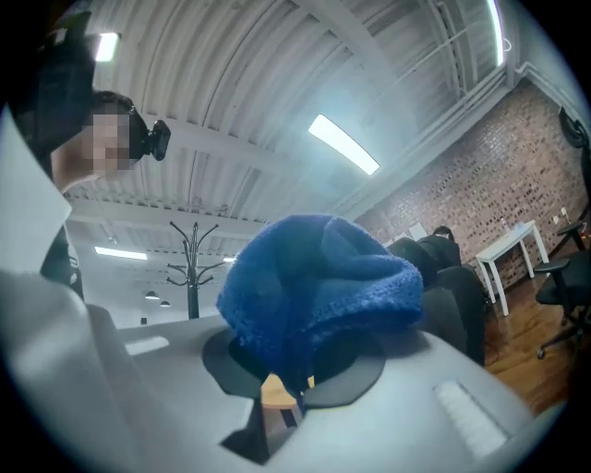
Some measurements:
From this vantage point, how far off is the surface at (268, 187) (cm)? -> About 227.0 centimetres from the camera.
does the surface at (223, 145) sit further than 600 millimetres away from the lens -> Yes
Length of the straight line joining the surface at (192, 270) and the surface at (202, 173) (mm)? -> It comes to 1671 millimetres.
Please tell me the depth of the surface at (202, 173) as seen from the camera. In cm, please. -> 165.7 centimetres, roughly.
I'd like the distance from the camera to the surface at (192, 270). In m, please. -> Estimated at 0.622 metres.
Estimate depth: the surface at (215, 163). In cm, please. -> It's 160.8 centimetres away.
